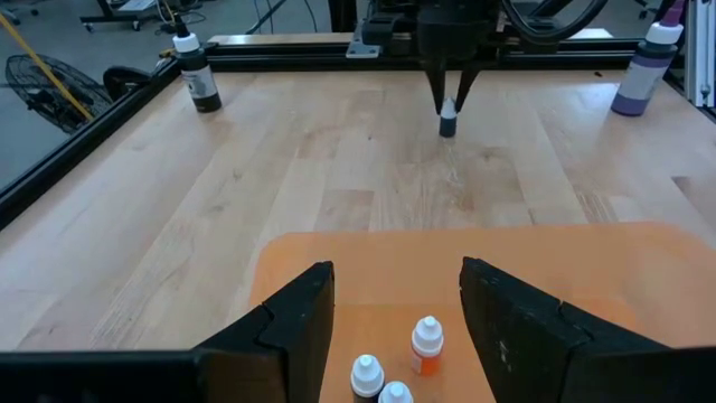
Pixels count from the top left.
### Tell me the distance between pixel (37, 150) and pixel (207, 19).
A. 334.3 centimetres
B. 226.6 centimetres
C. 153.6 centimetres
B. 226.6 centimetres

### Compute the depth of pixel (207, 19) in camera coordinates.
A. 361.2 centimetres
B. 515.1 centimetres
A. 361.2 centimetres

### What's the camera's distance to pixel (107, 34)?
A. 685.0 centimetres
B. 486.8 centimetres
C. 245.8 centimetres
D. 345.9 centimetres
D. 345.9 centimetres

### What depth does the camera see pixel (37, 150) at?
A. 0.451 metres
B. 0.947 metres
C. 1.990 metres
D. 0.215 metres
C. 1.990 metres

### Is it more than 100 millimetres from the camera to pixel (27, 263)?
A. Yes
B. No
A. Yes

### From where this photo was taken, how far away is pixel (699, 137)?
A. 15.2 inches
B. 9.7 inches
A. 15.2 inches

